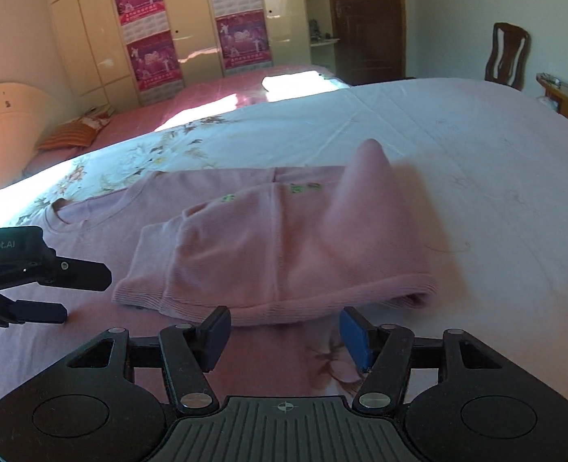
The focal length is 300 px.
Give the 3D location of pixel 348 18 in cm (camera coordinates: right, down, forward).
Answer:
(61.0, -204.3, 235.9)

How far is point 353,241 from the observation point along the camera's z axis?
0.211m

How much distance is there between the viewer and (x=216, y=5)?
5.913 ft

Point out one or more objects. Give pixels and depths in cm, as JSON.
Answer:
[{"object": "bed", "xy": [468, 154], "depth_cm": 31.7}]

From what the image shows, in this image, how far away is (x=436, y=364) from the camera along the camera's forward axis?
8.0 centimetres

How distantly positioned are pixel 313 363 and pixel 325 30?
2.983 meters

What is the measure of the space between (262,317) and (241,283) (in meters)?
0.040

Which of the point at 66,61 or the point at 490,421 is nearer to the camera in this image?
the point at 490,421

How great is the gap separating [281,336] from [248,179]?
0.188 meters

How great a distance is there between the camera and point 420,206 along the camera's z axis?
264mm

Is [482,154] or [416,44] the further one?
[416,44]

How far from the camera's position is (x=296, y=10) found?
1949 millimetres

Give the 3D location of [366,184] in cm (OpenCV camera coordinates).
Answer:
(6.8, -3.9, 24.1)

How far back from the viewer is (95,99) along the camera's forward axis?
2.022m

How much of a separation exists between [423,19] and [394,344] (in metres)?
3.305

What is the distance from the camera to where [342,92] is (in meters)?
0.503

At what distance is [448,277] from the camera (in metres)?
0.204

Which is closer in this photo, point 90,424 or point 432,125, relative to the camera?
point 90,424
